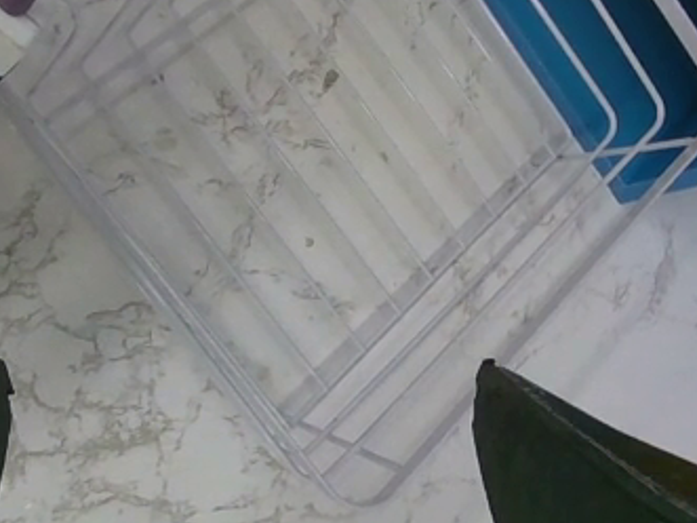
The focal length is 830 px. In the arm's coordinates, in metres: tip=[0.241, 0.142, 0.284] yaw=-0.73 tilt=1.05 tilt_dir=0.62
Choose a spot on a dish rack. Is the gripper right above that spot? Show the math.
Dish rack: pixel (268, 83)
Going straight down, the gripper lands at: (46, 392)
Error right in the picture ≈ 0.116 m
Error up in the picture ≈ 0.169 m
Picture right, in the arm's axes = (cos(yaw), sin(yaw)) = (cos(-0.73), sin(-0.73)) = (0.745, -0.667)
Picture up, in the arm's axes = (-sin(yaw), cos(yaw)) = (0.667, 0.745)
Move = error right × picture right + error up × picture up = 0.116 × (0.745, -0.667) + 0.169 × (0.667, 0.745) = (0.199, 0.049) m
New position = tip + move = (0.241, 0.142) + (0.199, 0.049) = (0.440, 0.191) m
Distance to move = √(0.199² + 0.049²) = 0.205 m
Lined up (within 0.02 m)? 0.205 ≥ 0.02, so no
